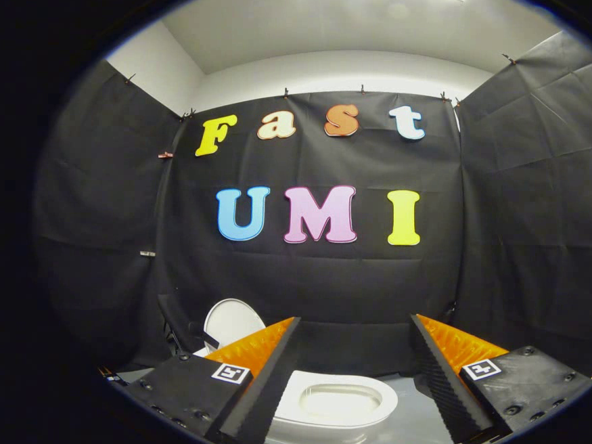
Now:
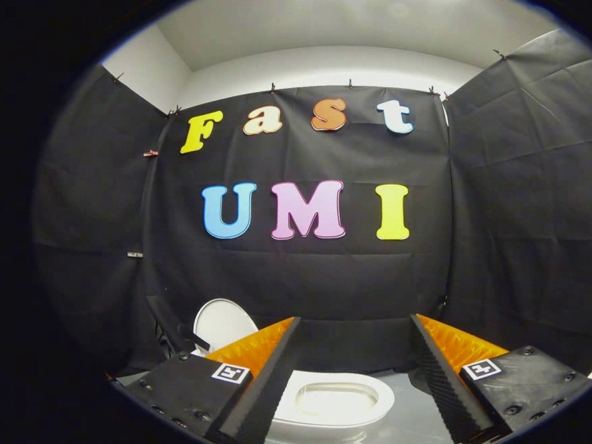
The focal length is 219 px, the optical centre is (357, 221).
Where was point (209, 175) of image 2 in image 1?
[223, 178]
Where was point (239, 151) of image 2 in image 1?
[253, 156]
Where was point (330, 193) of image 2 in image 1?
[342, 199]
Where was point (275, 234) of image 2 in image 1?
[288, 237]
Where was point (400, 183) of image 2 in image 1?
[411, 189]
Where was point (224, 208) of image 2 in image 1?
[238, 211]
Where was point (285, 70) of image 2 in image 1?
[297, 75]
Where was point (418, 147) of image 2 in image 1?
[430, 153]
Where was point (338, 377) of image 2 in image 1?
[343, 379]
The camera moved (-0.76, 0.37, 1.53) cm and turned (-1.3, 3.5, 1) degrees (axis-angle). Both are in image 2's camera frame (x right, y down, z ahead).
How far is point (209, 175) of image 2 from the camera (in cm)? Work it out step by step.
Match in image 1: (223, 178)
Lens distortion: too large to triangulate
Estimated depth ≈ 101.6 cm
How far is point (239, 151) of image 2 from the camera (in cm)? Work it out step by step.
Match in image 1: (253, 156)
Lens distortion: too large to triangulate
Estimated depth ≈ 104.5 cm
